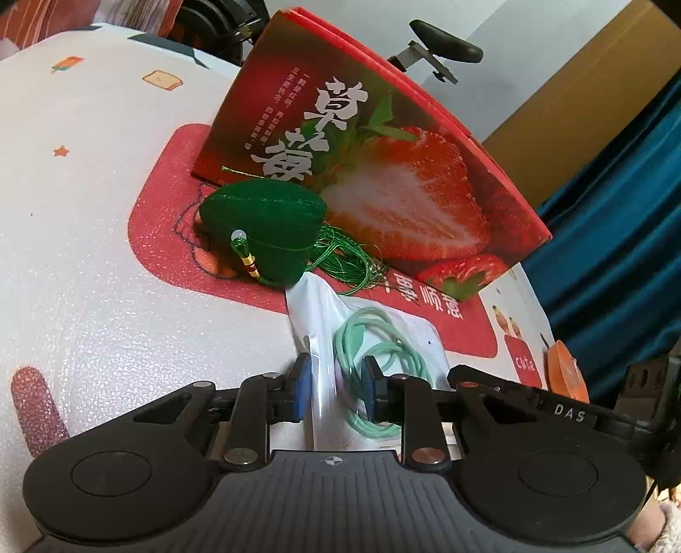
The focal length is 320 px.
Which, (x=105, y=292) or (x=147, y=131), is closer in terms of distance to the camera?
(x=105, y=292)

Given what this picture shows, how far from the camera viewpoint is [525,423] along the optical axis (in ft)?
0.215

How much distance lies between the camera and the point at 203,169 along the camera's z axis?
195 millimetres

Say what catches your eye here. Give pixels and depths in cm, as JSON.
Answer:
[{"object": "strawberry box", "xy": [383, 169], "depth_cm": 20.6}, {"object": "green sachet", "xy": [264, 229], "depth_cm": 15.7}]

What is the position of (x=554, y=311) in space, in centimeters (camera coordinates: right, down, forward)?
(68.3, 6.7, 82.8)

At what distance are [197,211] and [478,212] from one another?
21.3cm

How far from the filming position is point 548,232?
261 millimetres

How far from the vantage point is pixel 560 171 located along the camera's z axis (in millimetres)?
770

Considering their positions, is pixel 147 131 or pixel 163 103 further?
pixel 163 103

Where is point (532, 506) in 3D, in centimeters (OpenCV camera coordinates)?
(3.5, 3.9, 3.9)

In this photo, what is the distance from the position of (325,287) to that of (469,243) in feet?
0.502

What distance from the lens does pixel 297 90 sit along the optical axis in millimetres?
158

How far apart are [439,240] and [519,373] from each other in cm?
22.3

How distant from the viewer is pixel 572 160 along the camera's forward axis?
733 millimetres

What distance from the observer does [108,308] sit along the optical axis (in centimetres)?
11.9

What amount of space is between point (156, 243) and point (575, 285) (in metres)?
1.043

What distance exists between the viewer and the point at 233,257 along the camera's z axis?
0.173 m

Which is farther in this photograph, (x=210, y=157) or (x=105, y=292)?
(x=210, y=157)
